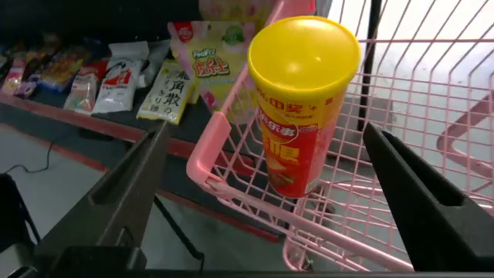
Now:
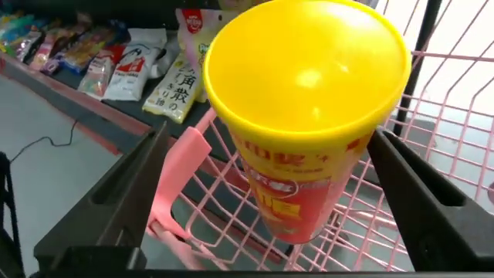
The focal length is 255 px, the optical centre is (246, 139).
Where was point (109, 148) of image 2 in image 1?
[93, 165]
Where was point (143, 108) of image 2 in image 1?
[138, 116]
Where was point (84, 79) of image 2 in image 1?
[69, 97]
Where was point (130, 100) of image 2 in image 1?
[121, 111]
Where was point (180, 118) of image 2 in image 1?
[176, 120]
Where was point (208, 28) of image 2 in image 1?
[199, 37]
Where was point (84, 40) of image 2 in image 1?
[59, 60]
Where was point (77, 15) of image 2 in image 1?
[43, 37]
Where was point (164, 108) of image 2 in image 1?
[159, 113]
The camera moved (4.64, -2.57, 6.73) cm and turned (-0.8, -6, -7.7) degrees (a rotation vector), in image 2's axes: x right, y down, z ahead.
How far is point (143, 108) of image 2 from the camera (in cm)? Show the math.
In image 1: (138, 116)
Lens distortion: small
Without the rotation = (138, 116) rotated by (0.8, 6, 7.7) degrees = (172, 101)
Shift in x = 172 - 143 = 29 px
Pixels from centre = 172 - 246 = -74 px
Depth = (focal length * move right - pixels from centre * move ahead) / shift = (255 * 4.64 - (-74) * 6.73) / 29 = (1183.2 - (-498.02)) / 29 = 1681.22 / 29 = 58.0 cm
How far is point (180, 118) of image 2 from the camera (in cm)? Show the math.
In image 1: (176, 120)
Lens distortion: small
Without the rotation = (176, 120) rotated by (0.8, 6, 7.7) degrees = (207, 110)
Shift in x = 207 - 180 = 27 px
Pixels from centre = 207 - 246 = -39 px
Depth = (focal length * move right - pixels from centre * move ahead) / shift = (255 * 4.64 - (-39) * 6.73) / 27 = (1183.2 - (-262.47)) / 27 = 1445.67 / 27 = 53.5 cm
